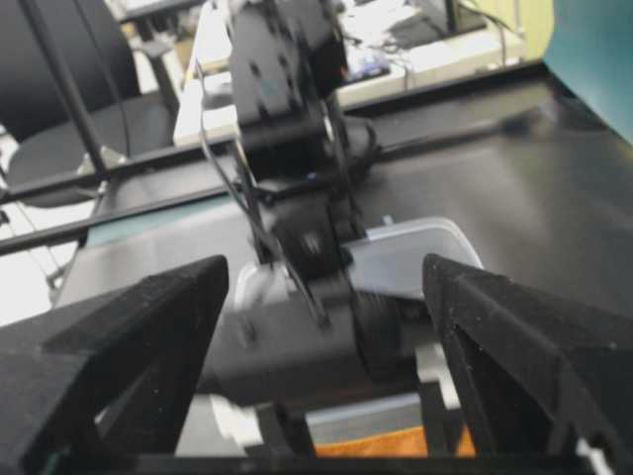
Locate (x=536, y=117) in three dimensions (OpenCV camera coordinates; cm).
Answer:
(25.8, -14.9, 74.1)

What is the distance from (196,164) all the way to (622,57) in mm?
508

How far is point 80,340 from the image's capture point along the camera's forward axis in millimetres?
92

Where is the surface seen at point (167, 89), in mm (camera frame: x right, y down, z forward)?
(-375, -405, 1659)

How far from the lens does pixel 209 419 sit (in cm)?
49.3

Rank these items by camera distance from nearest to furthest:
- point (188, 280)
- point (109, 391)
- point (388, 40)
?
point (109, 391) < point (188, 280) < point (388, 40)

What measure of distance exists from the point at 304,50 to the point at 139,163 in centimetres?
55.5

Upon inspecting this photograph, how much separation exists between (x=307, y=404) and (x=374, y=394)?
1.20 inches

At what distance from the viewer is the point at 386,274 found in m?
0.54

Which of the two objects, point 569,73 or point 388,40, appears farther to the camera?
point 388,40

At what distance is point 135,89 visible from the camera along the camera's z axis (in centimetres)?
169.6

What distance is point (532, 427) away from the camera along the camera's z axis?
0.12 m

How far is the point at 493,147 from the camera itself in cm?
71.2

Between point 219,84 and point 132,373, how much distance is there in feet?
3.72

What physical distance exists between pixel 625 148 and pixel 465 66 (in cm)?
44.6

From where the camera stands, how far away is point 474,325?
116mm

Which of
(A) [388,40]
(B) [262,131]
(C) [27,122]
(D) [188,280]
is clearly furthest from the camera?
(C) [27,122]

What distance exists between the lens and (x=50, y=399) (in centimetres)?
7.9

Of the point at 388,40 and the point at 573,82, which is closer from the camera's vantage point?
the point at 573,82

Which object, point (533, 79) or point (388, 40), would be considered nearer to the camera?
point (533, 79)

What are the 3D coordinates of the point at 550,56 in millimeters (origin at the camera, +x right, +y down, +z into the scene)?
(297, -237, 803)

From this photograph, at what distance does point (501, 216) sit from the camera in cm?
61.3

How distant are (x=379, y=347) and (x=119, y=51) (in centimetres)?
151.7
